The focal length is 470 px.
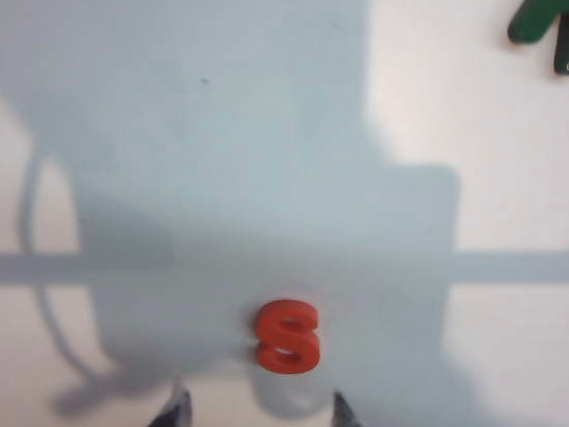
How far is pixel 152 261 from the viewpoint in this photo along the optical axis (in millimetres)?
143

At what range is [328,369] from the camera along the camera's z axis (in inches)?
6.14

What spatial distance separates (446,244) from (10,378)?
0.14 metres

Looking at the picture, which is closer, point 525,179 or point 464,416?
point 525,179

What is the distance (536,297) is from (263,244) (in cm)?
8.7

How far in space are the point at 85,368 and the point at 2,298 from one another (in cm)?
3.3

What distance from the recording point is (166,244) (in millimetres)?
141

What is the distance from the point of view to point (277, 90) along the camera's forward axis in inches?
4.95

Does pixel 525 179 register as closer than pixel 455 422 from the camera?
Yes

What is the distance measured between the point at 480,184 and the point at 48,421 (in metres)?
0.16

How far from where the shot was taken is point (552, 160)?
0.13m

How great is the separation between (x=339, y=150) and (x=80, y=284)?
87mm

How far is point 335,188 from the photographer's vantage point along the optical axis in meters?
0.14

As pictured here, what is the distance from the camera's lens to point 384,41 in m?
0.12

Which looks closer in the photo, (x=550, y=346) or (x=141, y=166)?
(x=141, y=166)

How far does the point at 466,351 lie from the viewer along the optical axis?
0.15 m

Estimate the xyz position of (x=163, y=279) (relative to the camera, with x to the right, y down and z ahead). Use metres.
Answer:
(-0.036, 0.020, 0.145)

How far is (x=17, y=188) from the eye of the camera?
0.14 m

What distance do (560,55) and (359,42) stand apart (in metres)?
0.05

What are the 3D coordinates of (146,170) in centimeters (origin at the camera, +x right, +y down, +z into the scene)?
(-3.8, -1.2, 13.3)

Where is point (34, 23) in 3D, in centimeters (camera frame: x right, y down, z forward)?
(-6.1, -4.7, 12.0)
